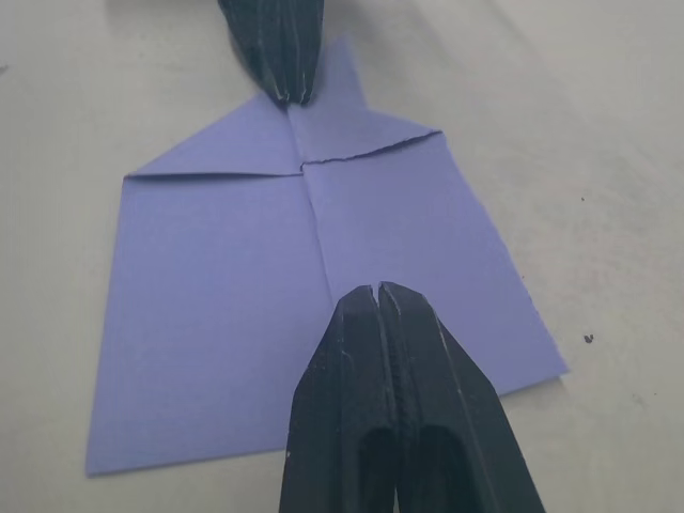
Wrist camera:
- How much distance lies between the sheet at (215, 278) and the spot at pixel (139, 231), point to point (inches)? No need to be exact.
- Around 1 in, point to point.
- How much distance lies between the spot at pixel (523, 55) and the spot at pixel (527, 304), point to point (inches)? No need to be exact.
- Around 5 in, point to point.
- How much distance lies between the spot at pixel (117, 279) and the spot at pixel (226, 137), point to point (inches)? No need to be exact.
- Around 2 in, point to point.
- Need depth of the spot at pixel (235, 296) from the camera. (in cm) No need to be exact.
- It's about 10 cm away.
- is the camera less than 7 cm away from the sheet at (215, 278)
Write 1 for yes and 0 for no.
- 0
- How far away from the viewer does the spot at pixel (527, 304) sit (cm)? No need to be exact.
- Its depth is about 11 cm.
